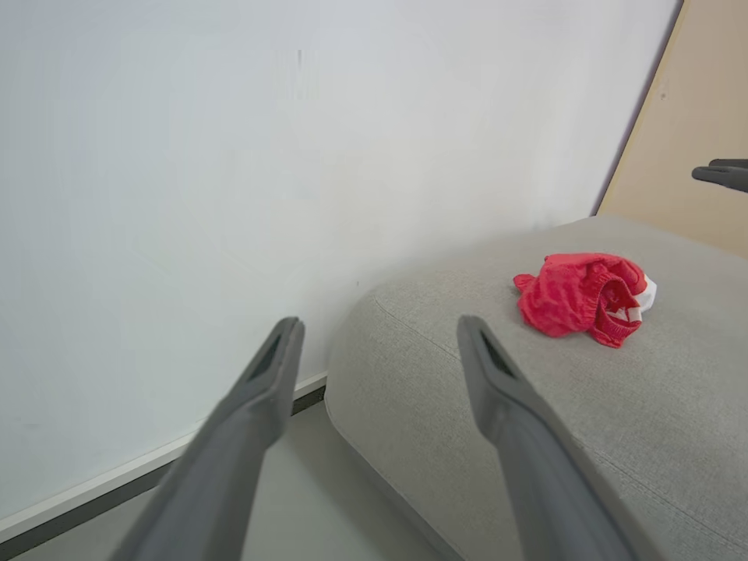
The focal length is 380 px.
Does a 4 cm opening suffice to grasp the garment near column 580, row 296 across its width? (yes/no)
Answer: no
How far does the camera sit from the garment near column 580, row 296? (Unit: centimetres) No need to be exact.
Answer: about 43 cm
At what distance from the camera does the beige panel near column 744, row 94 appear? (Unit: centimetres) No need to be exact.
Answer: about 94 cm
